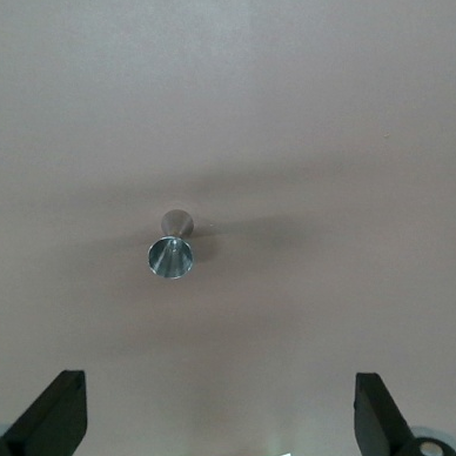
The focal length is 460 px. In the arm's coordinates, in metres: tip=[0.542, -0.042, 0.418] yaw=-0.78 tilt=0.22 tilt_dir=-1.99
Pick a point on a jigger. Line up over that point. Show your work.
Jigger: at (171, 255)
Going straight down, the gripper lands at: (215, 158)
Error right in the picture ≈ -0.051 m
Error up in the picture ≈ -0.083 m
Picture right, in the arm's axes = (cos(yaw), sin(yaw)) = (cos(-0.78), sin(-0.78)) = (0.711, -0.703)
Picture up, in the arm's axes = (-sin(yaw), cos(yaw)) = (0.703, 0.711)
Move = error right × picture right + error up × picture up = -0.051 × (0.711, -0.703) + (-0.083) × (0.703, 0.711) = (-0.095, -0.023) m
New position = tip + move = (0.542, -0.042) + (-0.095, -0.023) = (0.447, -0.065) m
Length of the move = √((-0.095)² + (-0.023)²) = 0.098 m
Already lined up (within 0.02 m)? 0.098 ≥ 0.02, so no
